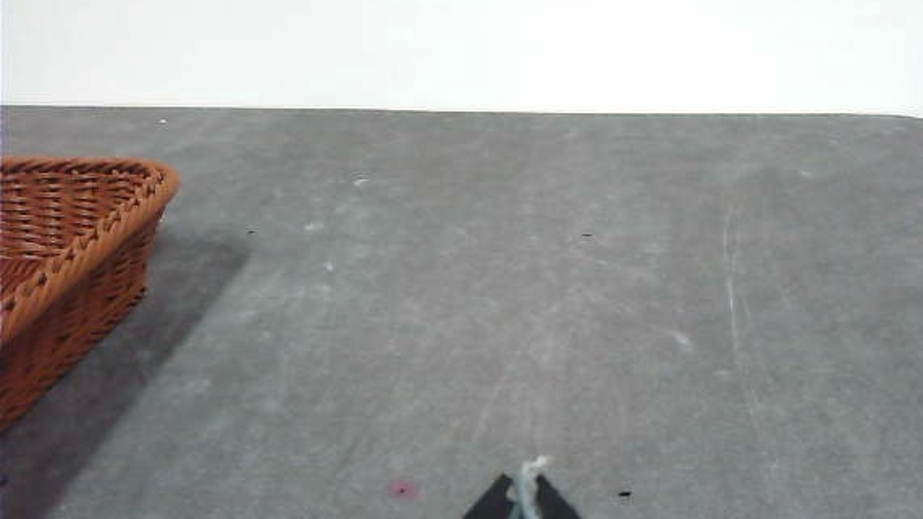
**how far is the wicker basket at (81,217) away from the gripper tips
Use a full sentence.**
The gap between the jaw tips and the wicker basket is about 390 mm.

